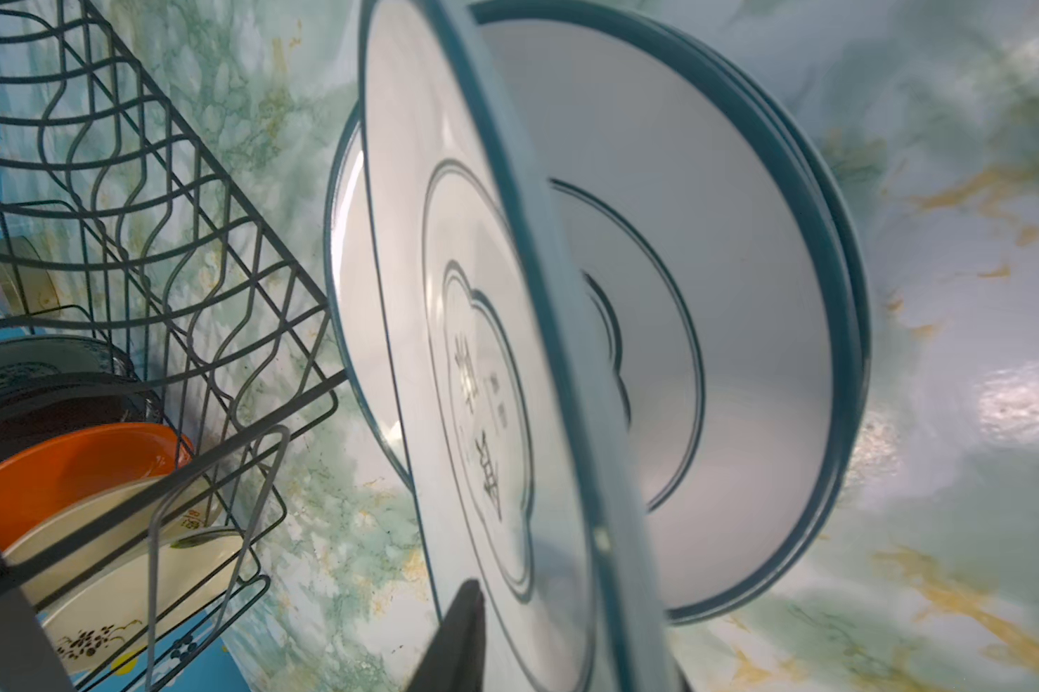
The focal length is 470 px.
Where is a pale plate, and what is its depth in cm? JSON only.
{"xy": [704, 213], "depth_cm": 10.4}
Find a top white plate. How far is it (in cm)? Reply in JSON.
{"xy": [572, 629], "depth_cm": 7.6}
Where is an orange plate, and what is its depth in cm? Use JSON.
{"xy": [94, 459], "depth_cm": 38.9}
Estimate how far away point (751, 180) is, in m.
0.093
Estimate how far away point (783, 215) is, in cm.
9.2
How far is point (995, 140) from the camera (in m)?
0.101
